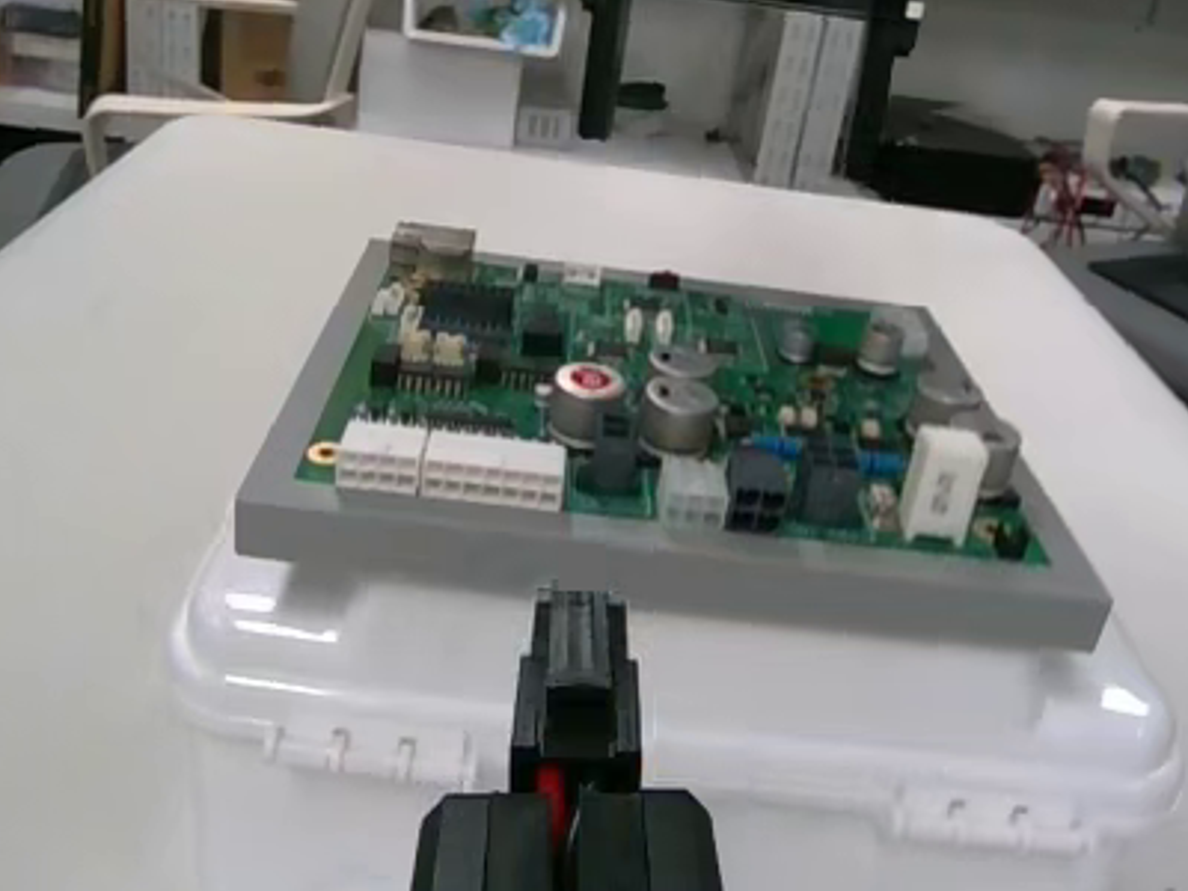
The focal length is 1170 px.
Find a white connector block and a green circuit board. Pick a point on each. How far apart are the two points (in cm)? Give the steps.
White connector block: pixel (945, 479), depth ≈ 26.2 cm
Green circuit board: pixel (494, 348), depth ≈ 32.9 cm
Difference across the image ≈ 11.1 cm
Depth difference = 32.9 − 26.2 = 6.7 cm
Straight-line distance = √(difference across the image² + depth difference²) = √(11.1² + 6.7²) = 13.0 cm
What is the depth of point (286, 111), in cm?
118.5
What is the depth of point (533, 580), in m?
0.256
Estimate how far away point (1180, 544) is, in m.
0.563
